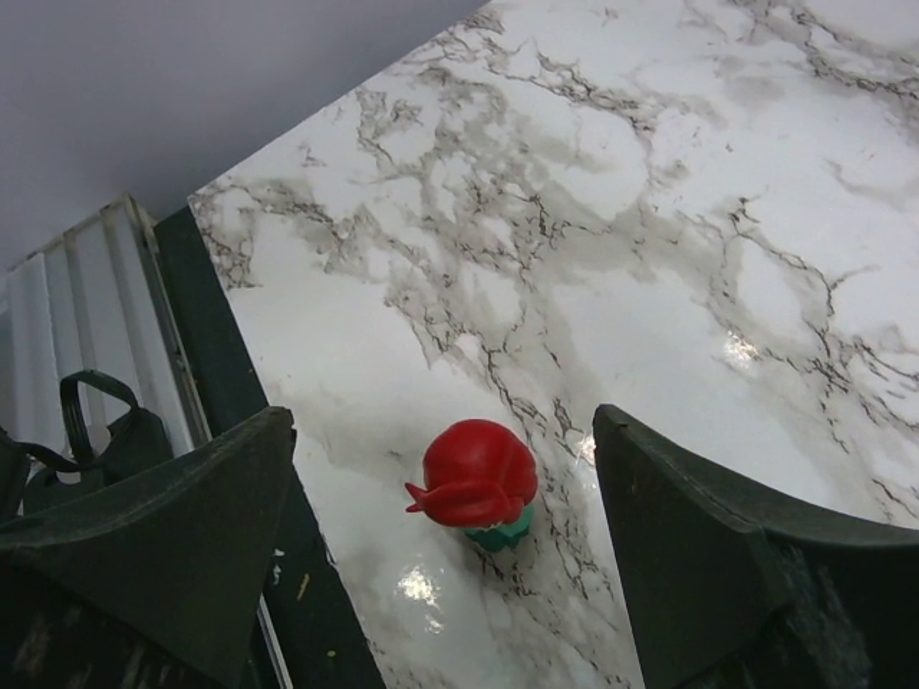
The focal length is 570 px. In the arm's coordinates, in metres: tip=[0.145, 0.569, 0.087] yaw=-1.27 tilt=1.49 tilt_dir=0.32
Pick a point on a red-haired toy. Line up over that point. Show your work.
Red-haired toy: pixel (480, 470)
Where the gripper would land: (461, 451)
Offset right in the picture ≈ 0.006 m
Offset up in the picture ≈ -0.006 m
Picture right, in the arm's axes = (cos(yaw), sin(yaw)) = (cos(-1.27), sin(-1.27)) = (0.296, -0.955)
Picture up, in the arm's axes = (-sin(yaw), cos(yaw)) = (0.955, 0.296)
Move = offset right · picture right + offset up · picture up = 0.006 · (0.296, -0.955) + (-0.006) · (0.955, 0.296) = (-0.004, -0.008) m
Target = tip + move = (0.145, 0.569) + (-0.004, -0.008) = (0.141, 0.561) m
Length of the move = √((-0.004)² + (-0.008)²) = 0.009 m
Already lined up (within 0.02 m)? 0.009 < 0.02, so yes
